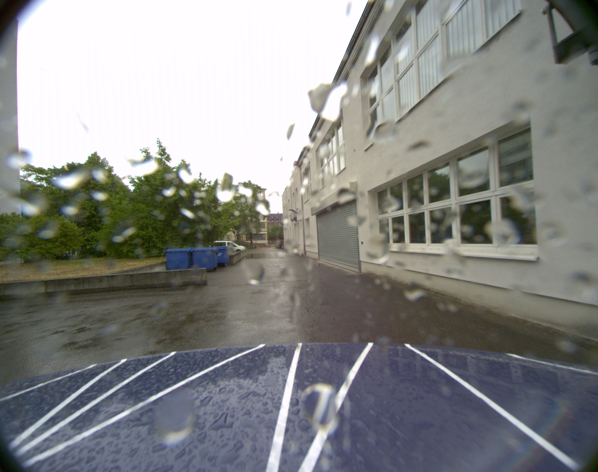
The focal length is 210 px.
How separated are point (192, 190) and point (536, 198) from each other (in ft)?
55.2

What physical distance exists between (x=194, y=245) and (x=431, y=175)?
16159mm

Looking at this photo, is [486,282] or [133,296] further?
[133,296]

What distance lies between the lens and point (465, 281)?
407 cm

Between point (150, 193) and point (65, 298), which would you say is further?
point (150, 193)

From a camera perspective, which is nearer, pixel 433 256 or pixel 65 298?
pixel 433 256

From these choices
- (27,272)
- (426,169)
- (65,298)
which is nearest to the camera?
(426,169)

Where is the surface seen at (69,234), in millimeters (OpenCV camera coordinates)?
(-15322, -229, 13951)

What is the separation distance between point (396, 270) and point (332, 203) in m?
5.01

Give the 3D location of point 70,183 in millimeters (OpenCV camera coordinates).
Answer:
(-26023, -6220, 23816)

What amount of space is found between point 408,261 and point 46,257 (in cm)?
2085

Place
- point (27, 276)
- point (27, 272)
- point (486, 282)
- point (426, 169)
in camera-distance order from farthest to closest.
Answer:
point (27, 272)
point (27, 276)
point (426, 169)
point (486, 282)

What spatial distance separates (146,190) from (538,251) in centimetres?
1756

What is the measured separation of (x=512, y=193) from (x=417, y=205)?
5725 mm

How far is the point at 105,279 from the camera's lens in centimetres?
671

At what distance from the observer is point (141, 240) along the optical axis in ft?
45.3

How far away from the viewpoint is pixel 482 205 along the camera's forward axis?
162 inches

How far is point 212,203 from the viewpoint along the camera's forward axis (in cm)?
1669

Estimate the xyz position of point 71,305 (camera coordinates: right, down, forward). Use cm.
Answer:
(-638, 187, 586)

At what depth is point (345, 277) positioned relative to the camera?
8008 millimetres

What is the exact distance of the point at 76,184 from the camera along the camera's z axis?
2433 cm

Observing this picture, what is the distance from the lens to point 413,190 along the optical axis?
704cm

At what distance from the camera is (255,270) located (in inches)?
481
